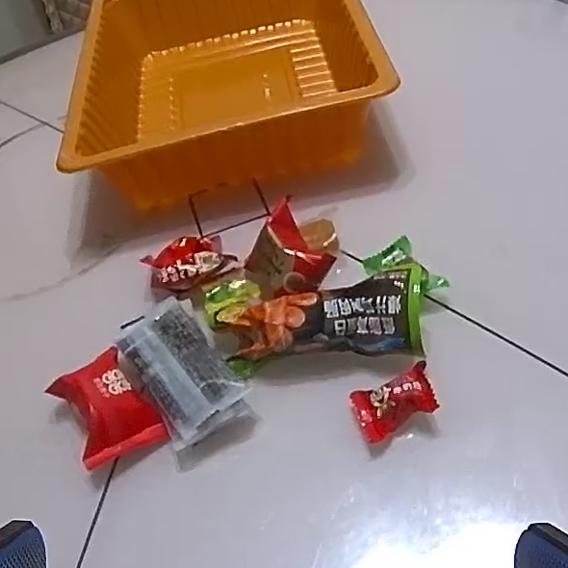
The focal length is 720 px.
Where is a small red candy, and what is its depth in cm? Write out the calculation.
Position in the image: (123, 422)
Edges: (83, 367), (128, 452)
Apparent span = √((128 - 83)² + (452 - 367)²) = 96 px
True span ≈ 5.1 cm
Distance = focal length · true span / apparent span = 720 · 5.1 / 96 = 38.2 cm
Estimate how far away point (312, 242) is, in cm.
41.3
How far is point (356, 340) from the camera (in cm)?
35.7
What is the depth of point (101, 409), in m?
0.35
